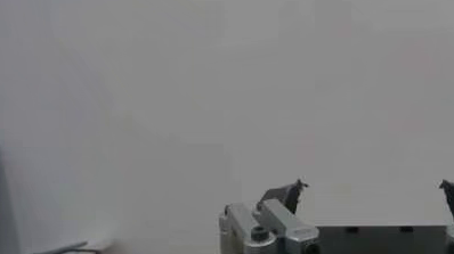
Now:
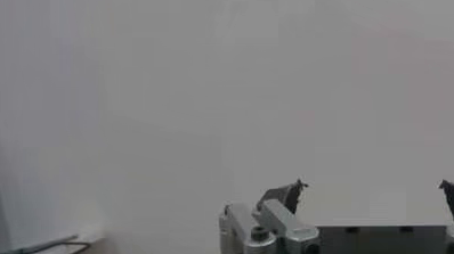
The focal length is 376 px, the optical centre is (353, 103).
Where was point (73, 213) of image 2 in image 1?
[82, 220]
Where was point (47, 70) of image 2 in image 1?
[58, 79]
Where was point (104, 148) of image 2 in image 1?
[113, 156]
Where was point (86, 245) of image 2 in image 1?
[95, 252]
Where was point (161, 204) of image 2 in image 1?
[168, 212]
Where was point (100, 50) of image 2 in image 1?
[111, 60]
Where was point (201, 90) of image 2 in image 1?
[209, 100]
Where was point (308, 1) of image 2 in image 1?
[316, 13]
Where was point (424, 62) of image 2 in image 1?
[431, 73]
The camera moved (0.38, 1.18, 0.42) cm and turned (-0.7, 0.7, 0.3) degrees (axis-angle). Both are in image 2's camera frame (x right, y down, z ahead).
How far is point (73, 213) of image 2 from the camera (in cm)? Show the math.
Same point in image 1: (82, 220)
Lens distortion: small
Without the rotation = (82, 220) rotated by (0.7, -0.7, -0.3) degrees = (77, 217)
Shift in x = 77 - 73 = 4 px, too small to triangulate
Depth ≈ 72.8 cm
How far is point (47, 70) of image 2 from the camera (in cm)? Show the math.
Same point in image 1: (58, 79)
Lens distortion: small
Without the rotation = (58, 79) rotated by (0.7, -0.7, -0.3) degrees = (50, 76)
Shift in y = 76 - 70 = 6 px, too small to triangulate
Depth ≈ 71.5 cm
